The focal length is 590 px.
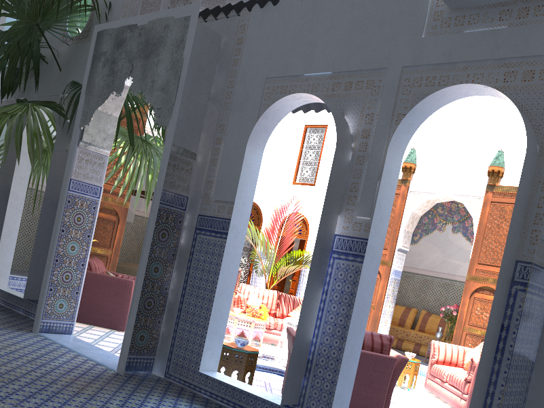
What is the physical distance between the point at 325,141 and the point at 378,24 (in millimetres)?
6136

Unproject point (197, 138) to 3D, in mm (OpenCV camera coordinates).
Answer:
(-498, -431, 4056)

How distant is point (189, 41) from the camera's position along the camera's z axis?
12.8 ft

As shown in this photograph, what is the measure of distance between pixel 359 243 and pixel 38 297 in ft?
10.6

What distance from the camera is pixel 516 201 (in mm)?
2451

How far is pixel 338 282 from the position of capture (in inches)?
121

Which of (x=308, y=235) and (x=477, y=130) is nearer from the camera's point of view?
(x=477, y=130)

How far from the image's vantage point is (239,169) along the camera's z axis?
3757mm

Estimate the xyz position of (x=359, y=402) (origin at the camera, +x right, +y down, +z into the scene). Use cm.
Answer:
(58, 131, 380)

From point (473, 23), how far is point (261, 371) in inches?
143

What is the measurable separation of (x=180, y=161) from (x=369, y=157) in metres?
1.38

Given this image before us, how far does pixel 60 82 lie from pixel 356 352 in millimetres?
3991

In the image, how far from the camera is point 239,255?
358 centimetres

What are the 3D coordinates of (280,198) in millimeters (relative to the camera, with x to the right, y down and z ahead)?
(132, -77, 9749)

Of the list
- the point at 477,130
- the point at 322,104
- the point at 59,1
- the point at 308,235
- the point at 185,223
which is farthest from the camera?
the point at 308,235

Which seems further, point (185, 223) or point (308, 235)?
point (308, 235)

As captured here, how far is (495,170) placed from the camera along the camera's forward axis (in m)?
7.39

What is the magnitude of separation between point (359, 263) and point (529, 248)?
2.73ft

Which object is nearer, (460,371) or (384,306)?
(460,371)

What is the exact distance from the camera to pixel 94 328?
18.9ft

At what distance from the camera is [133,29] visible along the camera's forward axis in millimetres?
4362

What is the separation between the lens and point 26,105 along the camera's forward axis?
537 cm

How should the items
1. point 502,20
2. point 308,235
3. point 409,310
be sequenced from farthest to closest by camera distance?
point 409,310 > point 308,235 > point 502,20
